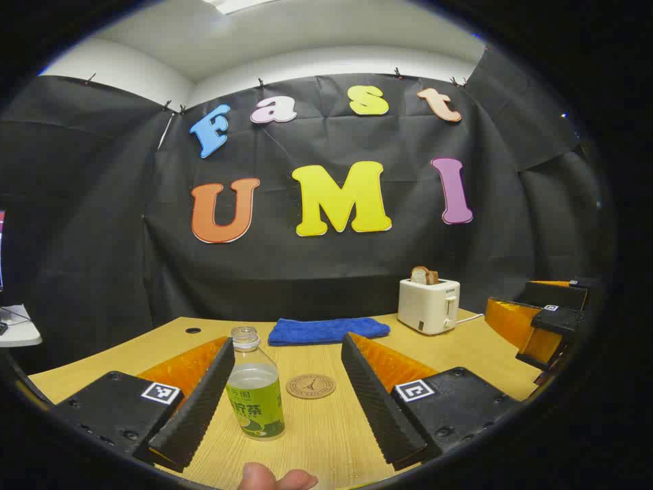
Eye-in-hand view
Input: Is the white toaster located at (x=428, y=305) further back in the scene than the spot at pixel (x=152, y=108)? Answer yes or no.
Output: No
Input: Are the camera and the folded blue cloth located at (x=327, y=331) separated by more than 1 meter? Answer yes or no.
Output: No
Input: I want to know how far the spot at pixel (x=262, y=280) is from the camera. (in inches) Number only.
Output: 27.0
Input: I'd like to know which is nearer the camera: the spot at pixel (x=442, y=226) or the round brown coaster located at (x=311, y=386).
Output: round brown coaster located at (x=311, y=386)
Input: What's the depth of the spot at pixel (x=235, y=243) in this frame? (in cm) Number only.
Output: 71.4
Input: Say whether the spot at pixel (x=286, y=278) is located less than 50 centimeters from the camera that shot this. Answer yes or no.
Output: No
